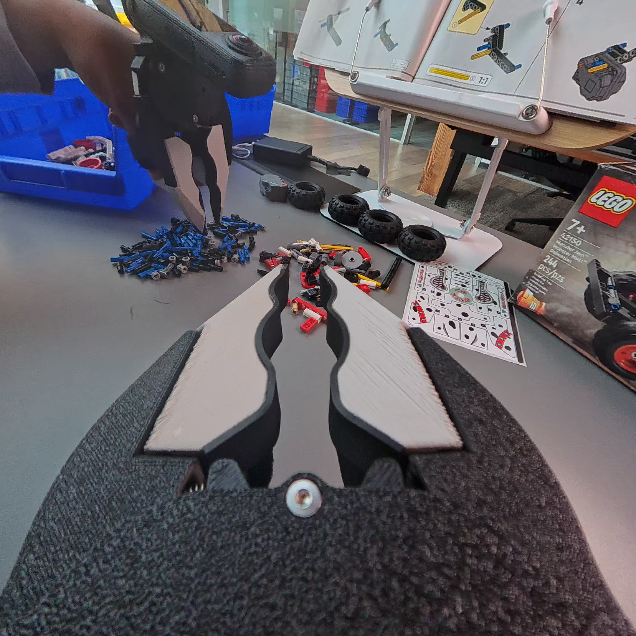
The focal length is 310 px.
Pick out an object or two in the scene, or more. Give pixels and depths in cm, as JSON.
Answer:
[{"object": "sticker sheet", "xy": [461, 313], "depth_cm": 31.1}, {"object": "instruction booklet", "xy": [497, 22], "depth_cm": 27.0}, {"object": "blue bin", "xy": [38, 174], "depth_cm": 33.8}, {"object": "grey block", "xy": [273, 186], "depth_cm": 43.6}]

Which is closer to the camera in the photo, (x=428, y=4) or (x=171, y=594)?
(x=171, y=594)

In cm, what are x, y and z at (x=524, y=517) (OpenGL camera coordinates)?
(3.5, -3.4, -5.7)

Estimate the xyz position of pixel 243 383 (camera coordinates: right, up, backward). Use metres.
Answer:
(-0.019, -0.016, -0.078)

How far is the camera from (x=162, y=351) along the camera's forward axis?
0.232 meters

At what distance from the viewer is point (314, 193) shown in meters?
0.430

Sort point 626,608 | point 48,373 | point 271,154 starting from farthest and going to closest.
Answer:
point 271,154, point 48,373, point 626,608

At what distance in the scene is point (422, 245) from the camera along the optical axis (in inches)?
13.87

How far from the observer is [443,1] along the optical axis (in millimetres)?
290

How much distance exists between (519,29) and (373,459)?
0.380 m

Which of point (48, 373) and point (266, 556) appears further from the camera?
point (48, 373)

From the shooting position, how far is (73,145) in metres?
0.471

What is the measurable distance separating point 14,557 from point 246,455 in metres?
0.159

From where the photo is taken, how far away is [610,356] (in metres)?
0.266

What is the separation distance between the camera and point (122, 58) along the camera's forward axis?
0.231m

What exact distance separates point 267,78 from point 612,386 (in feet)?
1.182

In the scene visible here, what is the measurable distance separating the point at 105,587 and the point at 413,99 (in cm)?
39.5

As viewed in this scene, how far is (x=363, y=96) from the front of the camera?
1.166 feet
